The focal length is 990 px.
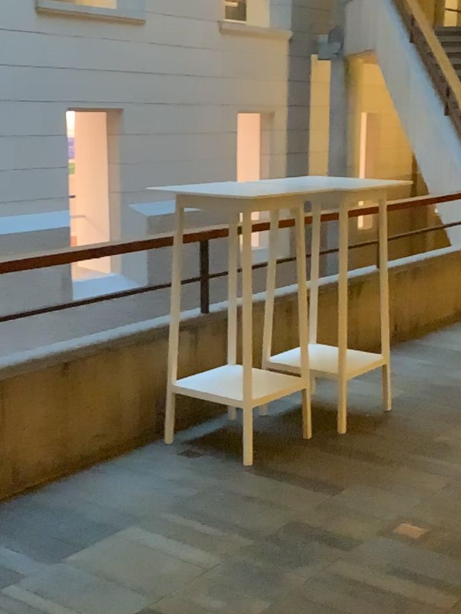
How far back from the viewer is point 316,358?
4.87 meters

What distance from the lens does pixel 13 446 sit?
3980 mm

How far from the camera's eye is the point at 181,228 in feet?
14.6

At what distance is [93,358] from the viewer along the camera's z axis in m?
4.34

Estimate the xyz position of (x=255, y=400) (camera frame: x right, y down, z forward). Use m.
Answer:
(0.11, 0.43, 4.51)

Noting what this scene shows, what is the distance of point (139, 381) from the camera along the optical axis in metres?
4.56

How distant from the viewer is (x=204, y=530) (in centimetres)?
363

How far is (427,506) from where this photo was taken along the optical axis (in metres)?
3.82

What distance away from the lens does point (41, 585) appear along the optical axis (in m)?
3.19

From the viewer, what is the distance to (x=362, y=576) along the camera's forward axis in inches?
128
